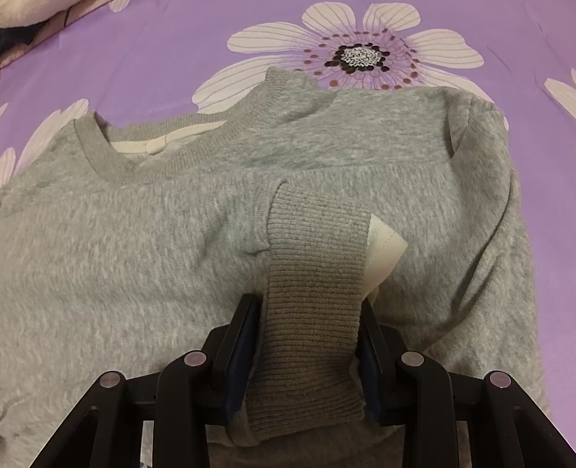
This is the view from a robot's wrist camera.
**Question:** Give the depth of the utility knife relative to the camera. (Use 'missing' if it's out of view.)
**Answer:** missing

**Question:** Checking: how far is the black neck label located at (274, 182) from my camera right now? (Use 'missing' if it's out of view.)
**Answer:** missing

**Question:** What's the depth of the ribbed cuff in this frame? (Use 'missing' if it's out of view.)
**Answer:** ~9 centimeters

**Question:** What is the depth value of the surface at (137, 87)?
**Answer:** ~21 centimeters

